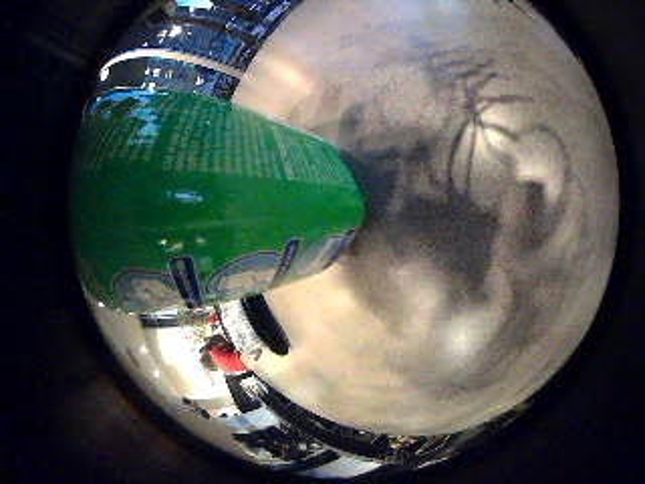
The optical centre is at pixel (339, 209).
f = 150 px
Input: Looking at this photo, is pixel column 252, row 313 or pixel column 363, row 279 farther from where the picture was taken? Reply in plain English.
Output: Pixel column 252, row 313 is deeper.
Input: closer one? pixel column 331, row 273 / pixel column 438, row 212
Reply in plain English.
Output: Should be pixel column 438, row 212.
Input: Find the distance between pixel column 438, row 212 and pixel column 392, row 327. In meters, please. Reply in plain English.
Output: I get 0.074 m.
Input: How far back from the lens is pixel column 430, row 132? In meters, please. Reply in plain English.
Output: Depth: 0.071 m.
